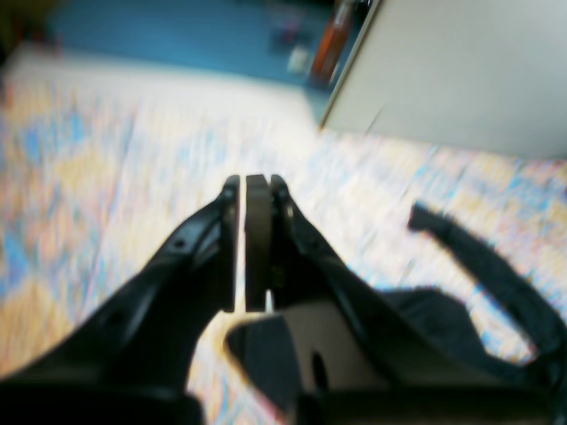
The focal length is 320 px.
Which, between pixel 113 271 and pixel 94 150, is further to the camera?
pixel 94 150

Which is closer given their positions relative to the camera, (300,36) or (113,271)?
(113,271)

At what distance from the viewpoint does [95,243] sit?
400 millimetres

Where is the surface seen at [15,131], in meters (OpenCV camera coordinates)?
(-0.430, -0.130, 0.476)

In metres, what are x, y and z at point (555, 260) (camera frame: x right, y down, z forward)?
(0.512, 0.090, 0.648)

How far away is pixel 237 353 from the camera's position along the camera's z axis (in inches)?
14.49

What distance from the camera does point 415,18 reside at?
551 millimetres

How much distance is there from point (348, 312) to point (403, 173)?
26.22 inches

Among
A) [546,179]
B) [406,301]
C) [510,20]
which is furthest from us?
[546,179]

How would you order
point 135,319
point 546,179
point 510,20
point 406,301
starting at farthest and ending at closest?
point 546,179
point 510,20
point 406,301
point 135,319

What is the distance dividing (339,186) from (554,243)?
452mm

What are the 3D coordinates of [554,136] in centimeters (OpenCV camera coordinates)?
(65.7, -18.5, 83.7)

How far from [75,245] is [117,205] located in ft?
0.264

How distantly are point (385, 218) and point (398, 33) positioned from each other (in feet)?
1.034

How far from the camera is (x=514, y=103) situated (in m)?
0.731

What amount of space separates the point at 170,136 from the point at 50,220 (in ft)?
0.800

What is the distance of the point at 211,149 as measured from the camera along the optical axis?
56.9 cm

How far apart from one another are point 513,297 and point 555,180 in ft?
1.477

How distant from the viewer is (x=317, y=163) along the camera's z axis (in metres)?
0.631

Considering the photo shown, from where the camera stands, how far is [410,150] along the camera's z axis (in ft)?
2.434

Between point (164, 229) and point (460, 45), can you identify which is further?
point (460, 45)

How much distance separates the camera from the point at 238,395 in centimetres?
34.3

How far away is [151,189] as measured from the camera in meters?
0.478
